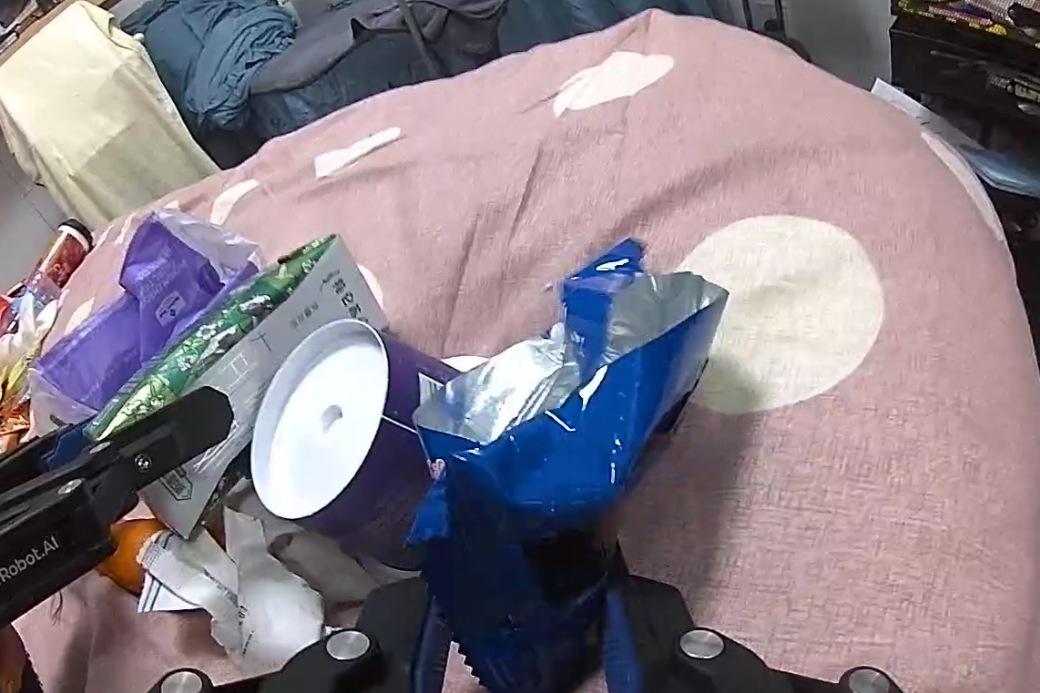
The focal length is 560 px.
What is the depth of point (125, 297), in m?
0.237
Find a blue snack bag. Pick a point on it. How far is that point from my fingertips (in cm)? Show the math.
Where the fingertips would meet: at (528, 557), depth ≈ 12.9 cm
Blue snack bag: at (535, 441), depth ≈ 9.3 cm
Forward = object depth - fingertip depth = 9.3 - 12.9 = -3.6 cm
Right of the fingertips ≈ 0.1 cm
Down from the fingertips ≈ -3.0 cm
Distance = √(forward² + right² + down²) = √((-3.6)² + 0.1² + (-3.0)²) = 4.7 cm
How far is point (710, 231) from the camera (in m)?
0.166
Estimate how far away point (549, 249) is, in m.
0.203
